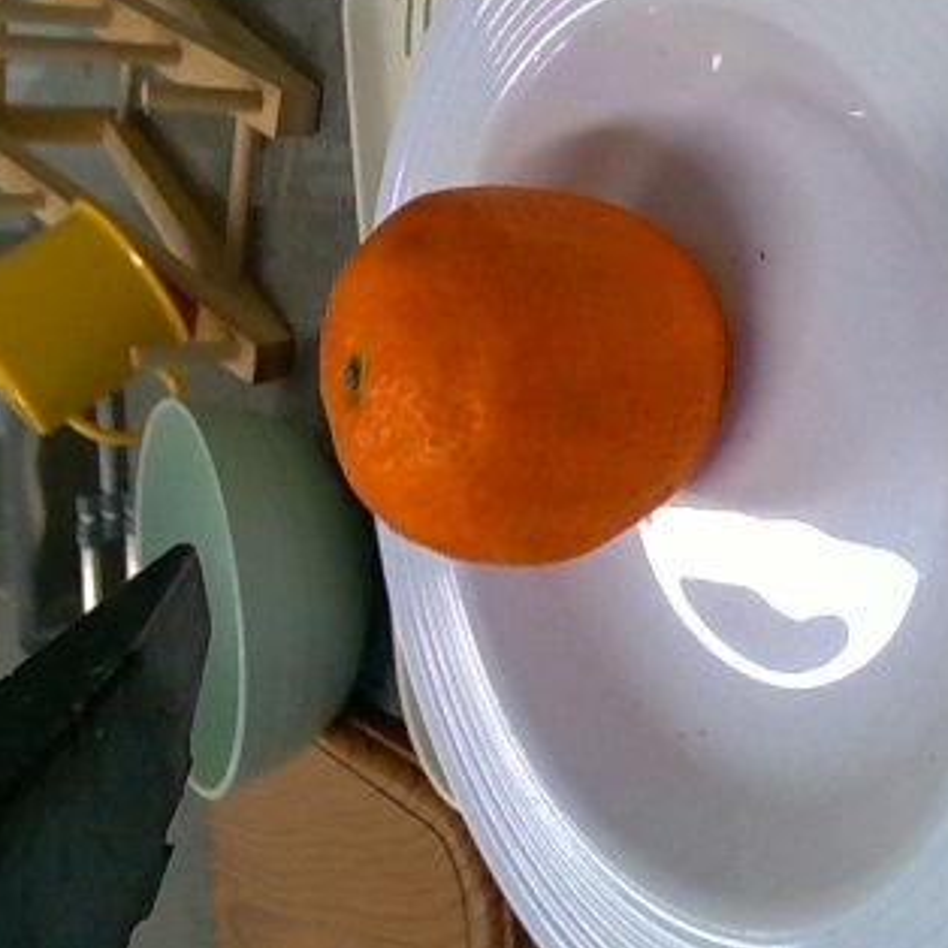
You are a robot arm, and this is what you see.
Input: In image coordinates, is the orange at (520, 336) located right or left of the plate at (840, 744)?
[A] left [B] right
Output: [A]
Input: The orange at (520, 336) narrower than 1.9 inches?
[A] Yes [B] No
Output: [B]
Input: To be placed on the orange at (520, 336), does the plate at (840, 744) have to go down or up in the frame?
[A] down [B] up
Output: [B]
